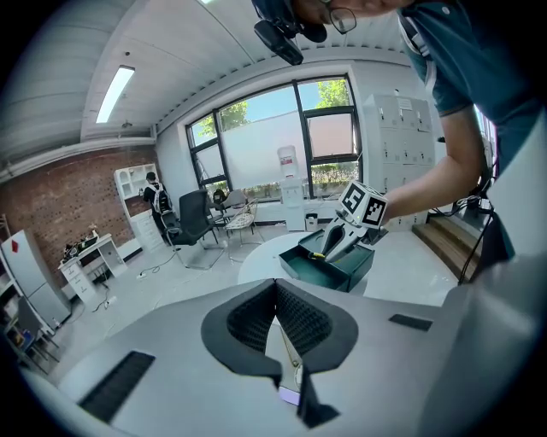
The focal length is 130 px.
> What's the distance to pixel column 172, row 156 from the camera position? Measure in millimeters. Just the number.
3076
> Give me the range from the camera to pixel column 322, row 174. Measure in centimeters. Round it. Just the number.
270
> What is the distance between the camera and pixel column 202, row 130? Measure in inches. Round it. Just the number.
116
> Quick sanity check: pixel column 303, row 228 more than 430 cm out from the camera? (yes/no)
no
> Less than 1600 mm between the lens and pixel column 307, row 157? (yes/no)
no
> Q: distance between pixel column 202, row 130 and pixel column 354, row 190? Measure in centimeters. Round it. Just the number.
416
